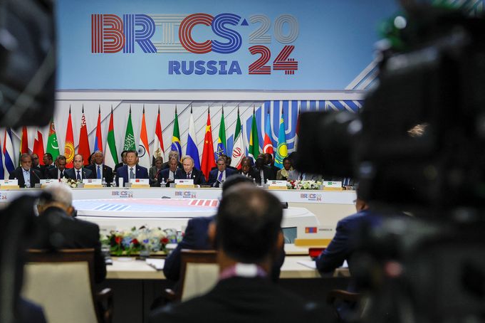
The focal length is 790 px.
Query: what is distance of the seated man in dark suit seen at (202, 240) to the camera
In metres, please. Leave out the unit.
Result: 4.93
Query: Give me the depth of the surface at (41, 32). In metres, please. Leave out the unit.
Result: 3.31
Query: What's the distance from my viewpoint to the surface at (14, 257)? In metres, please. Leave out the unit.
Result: 3.20
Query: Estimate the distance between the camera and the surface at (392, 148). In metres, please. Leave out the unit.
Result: 3.24
